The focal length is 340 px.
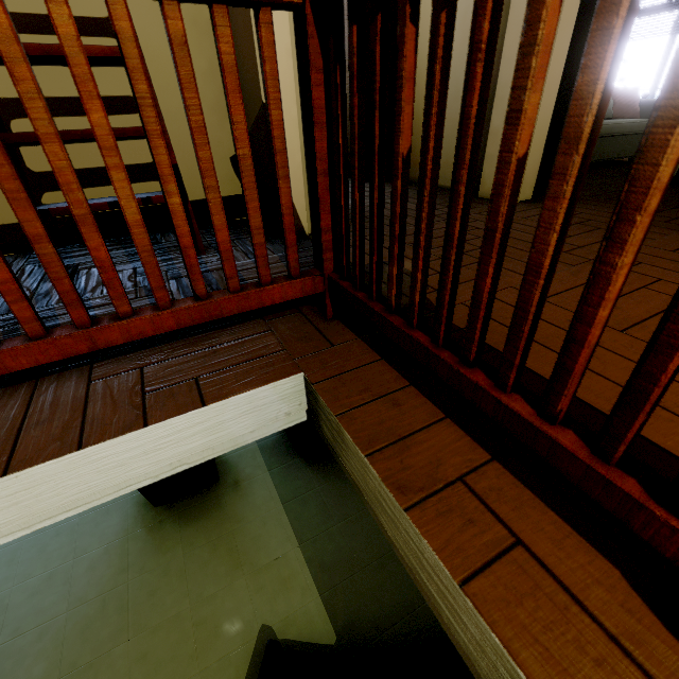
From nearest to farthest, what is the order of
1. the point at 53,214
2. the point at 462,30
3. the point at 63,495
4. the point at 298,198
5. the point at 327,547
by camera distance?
the point at 63,495
the point at 53,214
the point at 298,198
the point at 462,30
the point at 327,547

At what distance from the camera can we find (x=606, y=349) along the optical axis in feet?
3.44

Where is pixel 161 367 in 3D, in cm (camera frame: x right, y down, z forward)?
(-56, 9, 106)

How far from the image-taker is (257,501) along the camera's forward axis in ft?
12.8

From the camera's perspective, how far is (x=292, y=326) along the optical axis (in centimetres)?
125

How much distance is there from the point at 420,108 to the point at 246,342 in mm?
3446

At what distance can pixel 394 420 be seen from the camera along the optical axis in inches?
33.0

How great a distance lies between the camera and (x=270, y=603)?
3.06 m

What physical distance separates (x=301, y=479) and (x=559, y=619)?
3911 millimetres

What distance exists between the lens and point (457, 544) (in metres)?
0.59

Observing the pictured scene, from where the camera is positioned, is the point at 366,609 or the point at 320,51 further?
the point at 366,609

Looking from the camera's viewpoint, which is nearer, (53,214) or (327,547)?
(53,214)

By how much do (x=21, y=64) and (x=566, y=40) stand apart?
3.02 metres

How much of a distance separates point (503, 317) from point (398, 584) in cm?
303

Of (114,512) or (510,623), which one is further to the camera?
(114,512)

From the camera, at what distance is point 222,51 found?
80 centimetres

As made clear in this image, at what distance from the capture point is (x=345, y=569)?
3270mm

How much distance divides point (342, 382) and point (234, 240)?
1.60m

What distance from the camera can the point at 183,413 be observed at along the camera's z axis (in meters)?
0.89

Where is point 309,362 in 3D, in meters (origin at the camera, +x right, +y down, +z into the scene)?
(-0.09, 0.07, 1.06)

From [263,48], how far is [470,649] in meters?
1.32

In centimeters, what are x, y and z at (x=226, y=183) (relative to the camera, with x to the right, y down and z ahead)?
(-84, -116, 252)

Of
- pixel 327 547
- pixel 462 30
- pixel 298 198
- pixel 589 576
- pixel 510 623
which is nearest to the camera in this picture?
pixel 510 623
